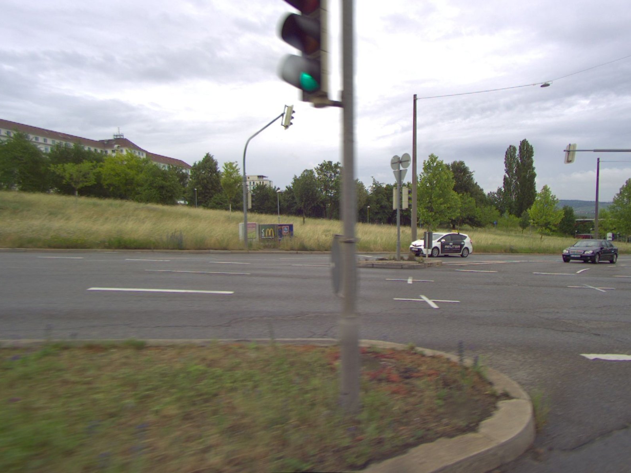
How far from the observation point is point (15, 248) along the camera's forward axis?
15693 millimetres

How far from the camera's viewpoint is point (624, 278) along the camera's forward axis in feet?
44.0

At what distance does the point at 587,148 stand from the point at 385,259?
13733mm

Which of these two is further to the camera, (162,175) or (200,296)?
(162,175)

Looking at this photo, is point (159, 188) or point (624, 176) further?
point (624, 176)

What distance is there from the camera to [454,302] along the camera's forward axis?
8.08 m

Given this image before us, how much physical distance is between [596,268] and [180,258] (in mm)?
17201

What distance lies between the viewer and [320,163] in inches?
2979

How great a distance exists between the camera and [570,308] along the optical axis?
26.0ft

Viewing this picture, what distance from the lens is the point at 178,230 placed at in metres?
22.2

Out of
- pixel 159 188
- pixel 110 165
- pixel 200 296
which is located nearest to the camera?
pixel 200 296

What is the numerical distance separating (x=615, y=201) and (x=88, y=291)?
283 ft

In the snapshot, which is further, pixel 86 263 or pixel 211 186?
pixel 211 186

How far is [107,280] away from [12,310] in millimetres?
2769

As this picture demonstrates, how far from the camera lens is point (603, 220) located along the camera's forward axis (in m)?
59.1

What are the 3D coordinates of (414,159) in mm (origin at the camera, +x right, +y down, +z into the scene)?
(7204, -5416, 28384)

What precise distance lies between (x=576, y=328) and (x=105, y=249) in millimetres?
17238

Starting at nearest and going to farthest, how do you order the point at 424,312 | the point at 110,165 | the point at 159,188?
the point at 424,312 < the point at 159,188 < the point at 110,165

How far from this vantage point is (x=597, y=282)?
12389mm

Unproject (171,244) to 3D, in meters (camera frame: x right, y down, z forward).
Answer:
(-7.14, 0.39, 19.28)

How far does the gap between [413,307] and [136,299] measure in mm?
5143

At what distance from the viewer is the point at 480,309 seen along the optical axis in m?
7.50

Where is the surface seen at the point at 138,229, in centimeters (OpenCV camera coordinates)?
(-938, -38, 2062)
